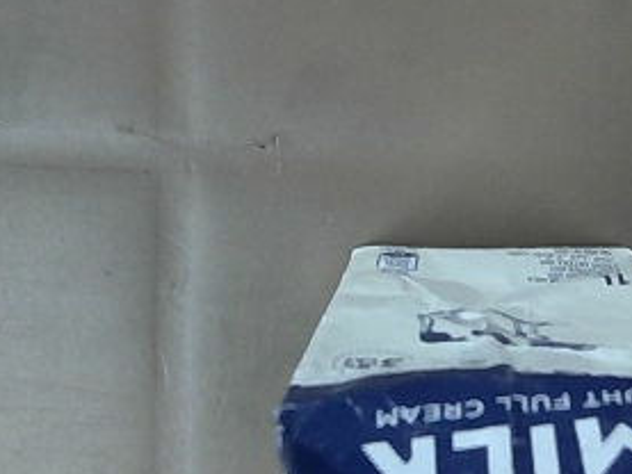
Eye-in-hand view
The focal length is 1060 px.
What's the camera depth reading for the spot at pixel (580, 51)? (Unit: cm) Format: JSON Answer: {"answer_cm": 26.5}
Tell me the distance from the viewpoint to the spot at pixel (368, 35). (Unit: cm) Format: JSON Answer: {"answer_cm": 27.1}
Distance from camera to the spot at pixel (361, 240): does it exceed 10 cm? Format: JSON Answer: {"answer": true}
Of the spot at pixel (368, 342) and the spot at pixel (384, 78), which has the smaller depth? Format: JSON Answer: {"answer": "spot at pixel (368, 342)"}
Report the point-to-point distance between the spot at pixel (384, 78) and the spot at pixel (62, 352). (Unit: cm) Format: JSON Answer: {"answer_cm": 11.4}
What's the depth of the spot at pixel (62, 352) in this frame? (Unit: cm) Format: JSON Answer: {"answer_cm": 29.7}
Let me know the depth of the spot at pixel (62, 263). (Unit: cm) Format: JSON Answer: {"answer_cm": 29.2}
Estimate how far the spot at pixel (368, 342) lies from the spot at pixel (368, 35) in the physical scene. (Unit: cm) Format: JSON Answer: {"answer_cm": 10.3}
